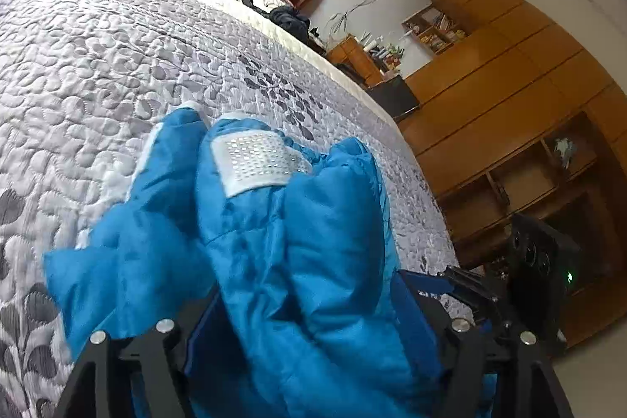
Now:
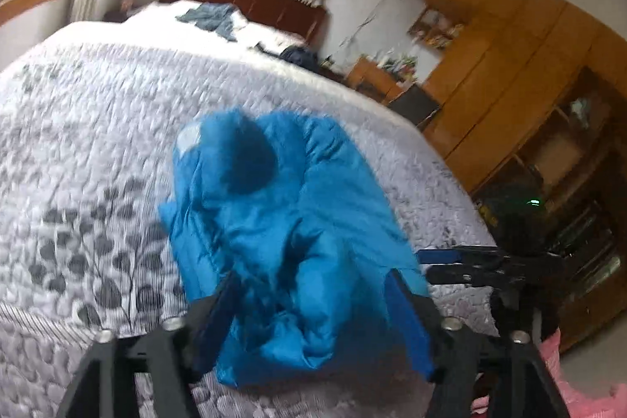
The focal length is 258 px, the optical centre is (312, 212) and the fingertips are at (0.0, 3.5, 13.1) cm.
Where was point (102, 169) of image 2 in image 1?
out of view
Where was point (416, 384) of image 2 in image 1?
out of view
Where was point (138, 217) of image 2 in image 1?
[13, 274]
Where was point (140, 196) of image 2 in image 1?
[13, 232]
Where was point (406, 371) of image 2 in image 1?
out of view
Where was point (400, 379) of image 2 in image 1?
out of view
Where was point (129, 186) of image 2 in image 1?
[1, 214]
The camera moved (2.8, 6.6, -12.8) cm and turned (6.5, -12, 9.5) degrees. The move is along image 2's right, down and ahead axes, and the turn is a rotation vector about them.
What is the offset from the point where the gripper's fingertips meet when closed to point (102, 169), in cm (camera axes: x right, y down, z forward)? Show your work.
In image 1: out of view, so can't triangulate
Depth by eye ≈ 21.7 cm
Right of the camera ≈ -23.8 cm
Down from the camera ≈ -4.9 cm
Offset = (right, down, depth) − fingertips = (-23.8, -4.9, 21.7) − (0.0, 3.5, 13.1) = (-23.8, -8.4, 8.6) cm
Would the fingertips close on that exact spot? no
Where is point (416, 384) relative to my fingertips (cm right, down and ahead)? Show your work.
In image 1: out of view, so can't triangulate
Depth by eye ≈ 24.8 cm
Right of the camera ≈ 12.9 cm
Down from the camera ≈ 21.4 cm
Offset = (right, down, depth) − fingertips = (12.9, 21.4, 24.8) − (0.0, 3.5, 13.1) = (12.9, 17.9, 11.7) cm
Would the fingertips close on that exact spot? no
